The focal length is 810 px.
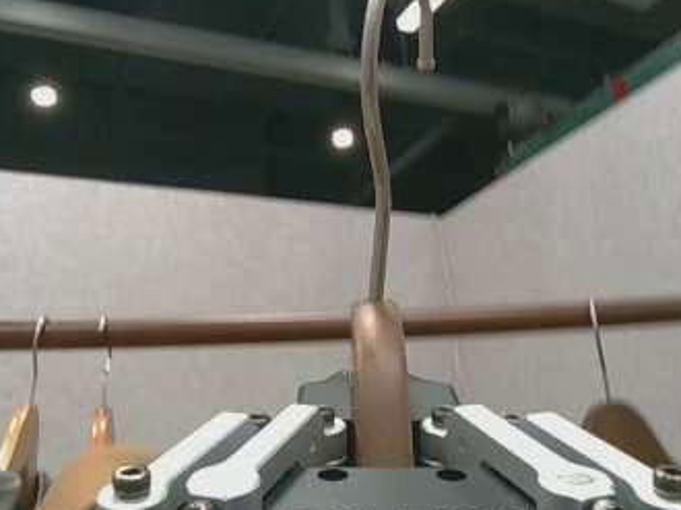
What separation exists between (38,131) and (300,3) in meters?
1.994

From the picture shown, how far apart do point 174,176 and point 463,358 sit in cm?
355.7

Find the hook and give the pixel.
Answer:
(372, 83)

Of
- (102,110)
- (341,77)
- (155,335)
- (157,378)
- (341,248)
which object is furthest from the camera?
(102,110)

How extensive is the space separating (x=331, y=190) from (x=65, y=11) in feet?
8.912

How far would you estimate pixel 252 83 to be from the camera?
525.3cm

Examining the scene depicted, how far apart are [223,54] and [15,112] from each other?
6.528 feet

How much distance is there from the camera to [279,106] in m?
5.532

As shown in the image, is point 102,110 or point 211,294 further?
point 102,110

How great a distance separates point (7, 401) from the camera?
2024 millimetres

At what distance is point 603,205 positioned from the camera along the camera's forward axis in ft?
6.924

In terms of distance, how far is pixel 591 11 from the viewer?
440.9 cm

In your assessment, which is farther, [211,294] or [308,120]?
[308,120]

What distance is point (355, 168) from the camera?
6.210m

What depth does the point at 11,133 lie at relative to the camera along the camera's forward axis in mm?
5298

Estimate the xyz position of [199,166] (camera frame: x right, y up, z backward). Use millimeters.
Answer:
(-1026, 648, -5803)

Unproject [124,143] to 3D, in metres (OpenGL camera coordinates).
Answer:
(-1.514, 0.787, -5.605)

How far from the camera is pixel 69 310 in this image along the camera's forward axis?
7.115 ft
